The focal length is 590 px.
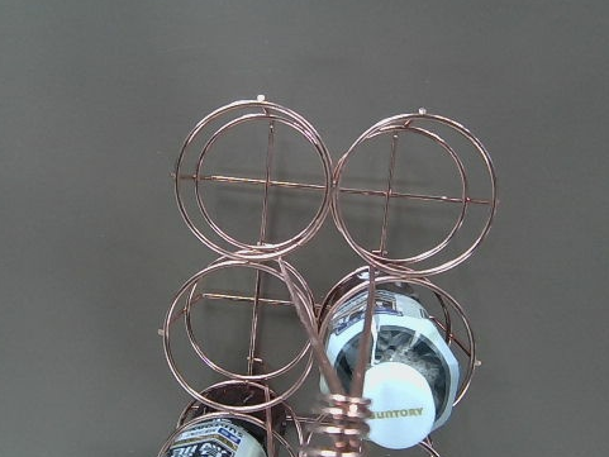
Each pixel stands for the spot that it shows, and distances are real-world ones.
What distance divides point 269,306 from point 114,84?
0.665ft

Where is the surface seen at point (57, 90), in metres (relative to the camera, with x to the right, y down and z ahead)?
(-0.185, -0.103, 0.435)

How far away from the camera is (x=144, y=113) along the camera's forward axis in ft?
1.43

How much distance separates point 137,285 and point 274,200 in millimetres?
122

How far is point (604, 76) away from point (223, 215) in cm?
29.6

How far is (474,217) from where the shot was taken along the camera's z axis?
44.5 cm

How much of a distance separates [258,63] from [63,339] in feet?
0.84

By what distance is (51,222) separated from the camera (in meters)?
0.44

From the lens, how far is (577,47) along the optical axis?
445 millimetres

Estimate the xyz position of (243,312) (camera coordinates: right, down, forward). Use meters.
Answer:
(-0.046, 0.063, 0.442)

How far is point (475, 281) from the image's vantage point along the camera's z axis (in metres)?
0.45

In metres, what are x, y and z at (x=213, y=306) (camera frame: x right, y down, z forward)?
(-0.069, 0.060, 0.441)

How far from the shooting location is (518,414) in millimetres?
448

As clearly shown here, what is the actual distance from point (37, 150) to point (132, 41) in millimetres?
108

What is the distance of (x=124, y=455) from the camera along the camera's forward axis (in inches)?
17.40

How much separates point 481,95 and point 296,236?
0.17m

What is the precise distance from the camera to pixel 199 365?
442mm

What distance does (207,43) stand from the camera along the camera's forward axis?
0.44 metres
